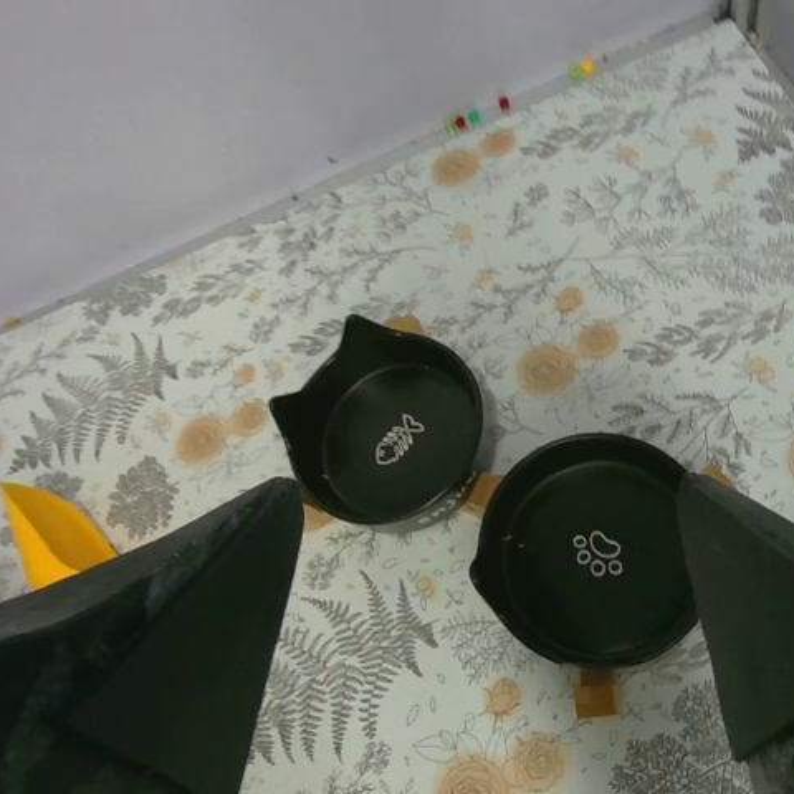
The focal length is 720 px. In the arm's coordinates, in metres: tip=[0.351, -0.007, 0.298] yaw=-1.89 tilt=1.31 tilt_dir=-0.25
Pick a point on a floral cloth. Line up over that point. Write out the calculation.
Floral cloth: at (634, 247)
Spot straight below the gripper: (612, 641)
Error right in the image ≈ 0.033 m
Error up in the image ≈ 0.271 m
Image right, in the arm's axes = (cos(yaw), sin(yaw)) = (cos(-1.89), sin(-1.89)) = (-0.314, -0.949)
Image up, in the arm's axes = (-sin(yaw), cos(yaw)) = (0.949, -0.314)
Move = error right × image right + error up × image up = 0.033 × (-0.314, -0.949) + 0.271 × (0.949, -0.314) = (0.247, -0.116) m
Goal = tip + move = (0.351, -0.007) + (0.247, -0.116) = (0.598, -0.123) m
Distance to move = √(0.247² + (-0.116)²) = 0.273 m
Lined up before moving (within 0.02 m)? 0.273 ≥ 0.02, so no
